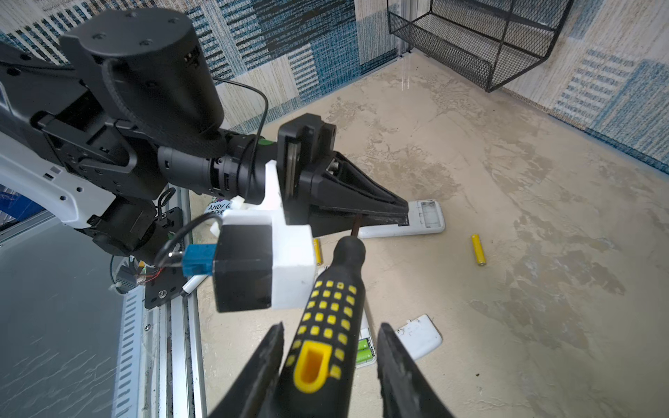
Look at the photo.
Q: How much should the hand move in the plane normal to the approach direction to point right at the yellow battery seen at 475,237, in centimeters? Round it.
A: 21 cm right and 10 cm down
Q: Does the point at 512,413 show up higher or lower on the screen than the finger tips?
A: lower
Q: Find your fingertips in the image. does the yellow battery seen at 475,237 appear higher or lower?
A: higher
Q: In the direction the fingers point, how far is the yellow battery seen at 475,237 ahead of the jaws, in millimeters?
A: about 223 mm
